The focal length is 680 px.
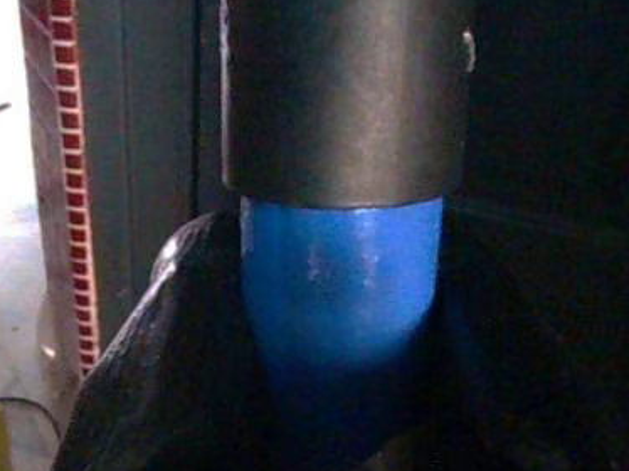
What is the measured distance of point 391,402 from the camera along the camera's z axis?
7.2 centimetres

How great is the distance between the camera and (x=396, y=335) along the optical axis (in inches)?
2.74

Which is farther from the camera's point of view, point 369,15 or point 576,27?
point 576,27

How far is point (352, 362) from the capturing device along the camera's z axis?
6.8cm

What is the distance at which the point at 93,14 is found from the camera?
51.0 centimetres

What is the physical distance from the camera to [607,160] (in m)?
0.517

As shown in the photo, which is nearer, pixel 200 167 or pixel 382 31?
pixel 382 31

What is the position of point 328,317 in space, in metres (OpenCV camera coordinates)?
(0.001, 0.008, 0.066)

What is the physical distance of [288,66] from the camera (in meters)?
0.061

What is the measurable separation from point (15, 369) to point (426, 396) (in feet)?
3.931

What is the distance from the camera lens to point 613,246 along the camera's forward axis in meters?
0.547

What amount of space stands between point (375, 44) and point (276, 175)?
0.049 feet

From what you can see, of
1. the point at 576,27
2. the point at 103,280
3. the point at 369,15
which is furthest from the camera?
the point at 103,280

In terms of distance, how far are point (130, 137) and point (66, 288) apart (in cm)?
19.4

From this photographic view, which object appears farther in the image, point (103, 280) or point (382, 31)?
point (103, 280)

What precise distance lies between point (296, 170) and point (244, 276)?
0.049 feet

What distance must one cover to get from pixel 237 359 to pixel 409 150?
0.026 metres

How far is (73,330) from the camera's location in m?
0.700

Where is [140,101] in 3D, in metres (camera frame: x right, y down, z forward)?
(-0.147, -0.113, 0.565)

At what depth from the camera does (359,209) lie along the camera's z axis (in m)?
0.063

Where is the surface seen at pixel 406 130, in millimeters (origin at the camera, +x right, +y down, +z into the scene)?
(8, -10, 63)

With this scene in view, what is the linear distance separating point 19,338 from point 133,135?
0.771 metres

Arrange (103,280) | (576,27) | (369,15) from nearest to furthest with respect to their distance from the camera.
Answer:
(369,15) < (576,27) < (103,280)
